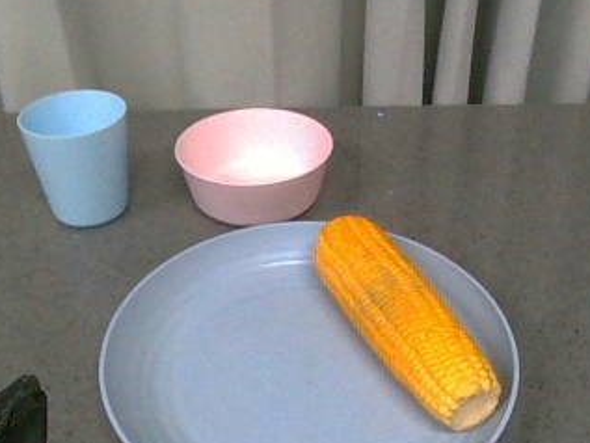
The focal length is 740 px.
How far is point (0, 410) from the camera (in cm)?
8.8
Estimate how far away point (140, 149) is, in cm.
66.0
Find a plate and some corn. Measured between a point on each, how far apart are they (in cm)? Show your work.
Plate: pixel (235, 395), depth ~ 40.6 cm
Corn: pixel (404, 317), depth ~ 39.7 cm
Gap in the image plane ~ 10.1 cm
Depth gap = 40.6 - 39.7 = 0.9 cm
Distance = sqrt(gap in the image plane**2 + depth gap**2) = sqrt(10.1**2 + 0.9**2) = 10.1 cm
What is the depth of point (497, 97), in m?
0.73
